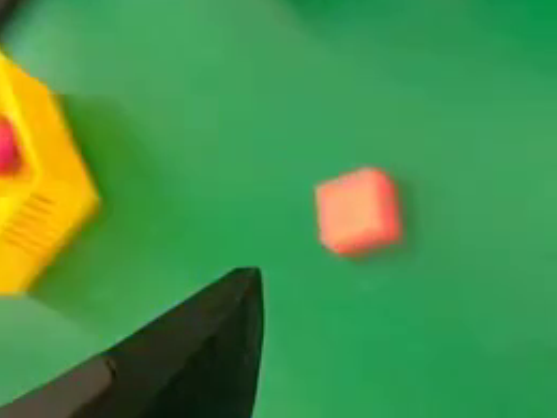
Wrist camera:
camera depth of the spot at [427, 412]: 0.270 m
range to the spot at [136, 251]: 0.411 m
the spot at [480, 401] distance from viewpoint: 0.257 m
